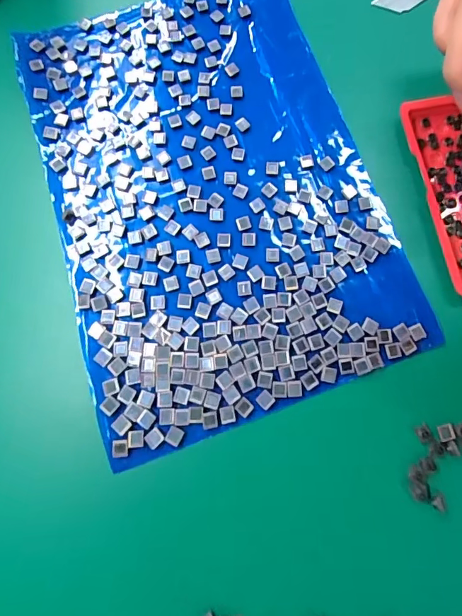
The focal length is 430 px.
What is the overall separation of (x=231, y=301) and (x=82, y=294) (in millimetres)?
66

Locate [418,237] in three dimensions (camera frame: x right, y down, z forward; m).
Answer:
(0.088, -0.033, 0.193)

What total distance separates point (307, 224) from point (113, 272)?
9.2cm

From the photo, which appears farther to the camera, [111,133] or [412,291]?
[111,133]

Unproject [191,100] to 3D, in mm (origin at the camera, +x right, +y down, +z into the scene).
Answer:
(-21, -109, 215)

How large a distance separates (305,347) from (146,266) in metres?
0.081

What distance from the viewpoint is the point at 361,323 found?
192 mm

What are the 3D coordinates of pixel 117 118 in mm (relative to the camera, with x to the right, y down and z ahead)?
(-59, -98, 216)

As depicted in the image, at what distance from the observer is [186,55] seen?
0.216m

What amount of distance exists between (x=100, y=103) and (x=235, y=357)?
0.147m

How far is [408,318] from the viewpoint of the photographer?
7.51 inches

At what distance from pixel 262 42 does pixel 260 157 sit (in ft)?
0.237

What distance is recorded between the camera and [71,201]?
0.702 ft

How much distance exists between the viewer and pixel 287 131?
20.8 centimetres

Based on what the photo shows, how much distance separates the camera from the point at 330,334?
0.633ft

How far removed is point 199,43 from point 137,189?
0.090 meters

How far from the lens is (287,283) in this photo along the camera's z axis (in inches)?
7.77

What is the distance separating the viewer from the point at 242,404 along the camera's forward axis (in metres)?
0.193

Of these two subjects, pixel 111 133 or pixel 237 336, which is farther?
pixel 111 133

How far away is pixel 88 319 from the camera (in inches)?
8.01
